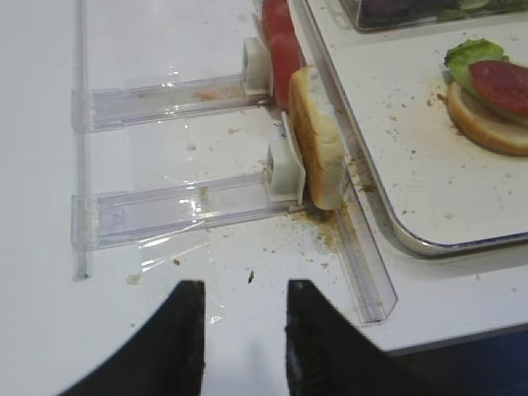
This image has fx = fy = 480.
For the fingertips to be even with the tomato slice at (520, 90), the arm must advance 24.0 centimeters.
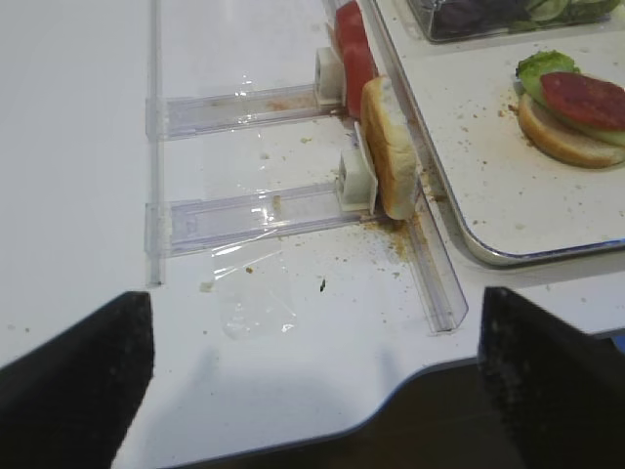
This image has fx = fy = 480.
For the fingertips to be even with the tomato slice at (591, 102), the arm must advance 23.9 centimeters.
